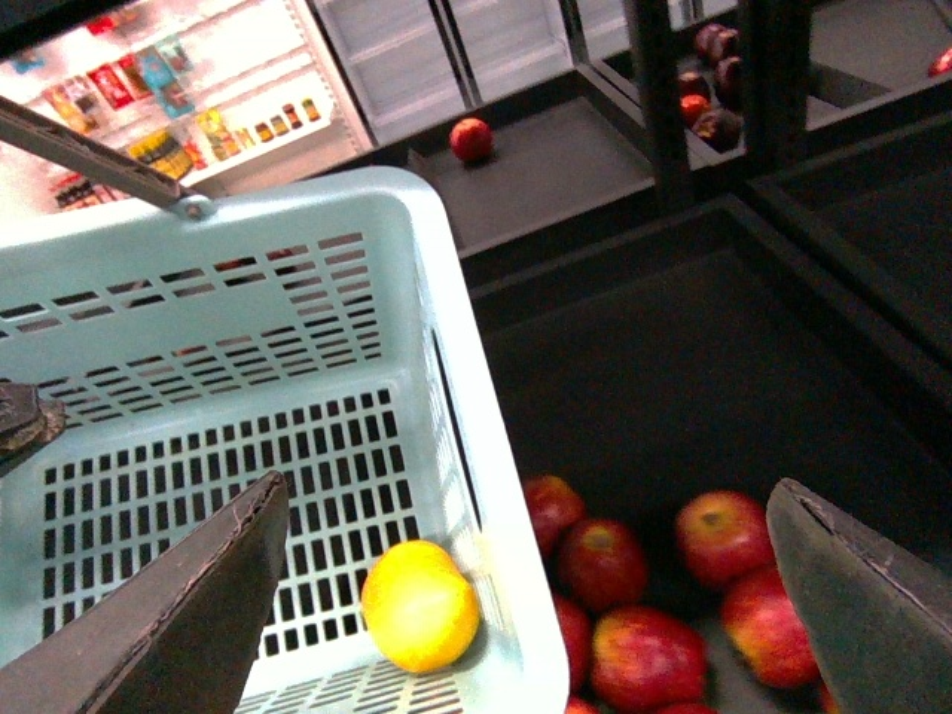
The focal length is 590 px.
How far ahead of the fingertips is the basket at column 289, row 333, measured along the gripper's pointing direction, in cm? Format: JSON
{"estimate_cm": 28.0}
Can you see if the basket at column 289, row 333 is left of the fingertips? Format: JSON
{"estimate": true}
